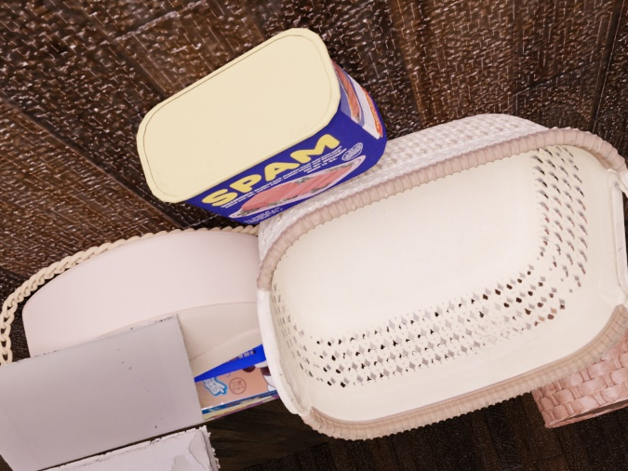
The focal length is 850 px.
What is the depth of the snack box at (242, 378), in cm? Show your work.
Opposite edges: (198, 394), (271, 371)
True span ~ 8.8 cm
Span in pixels = sqrt((271 - 198)**2 + (394 - 371)**2) = 77 px
Distance from the camera = focal length * true span / span in pixels = 850 * 8.8 / 77 = 97.1 cm
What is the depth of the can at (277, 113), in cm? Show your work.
Opposite edges: (157, 198), (357, 81)
True span ~ 13.0 cm
Span in pixels = sqrt((357 - 157)**2 + (198 - 81)**2) = 232 px
Distance from the camera = focal length * true span / span in pixels = 850 * 13.0 / 232 = 47.6 cm
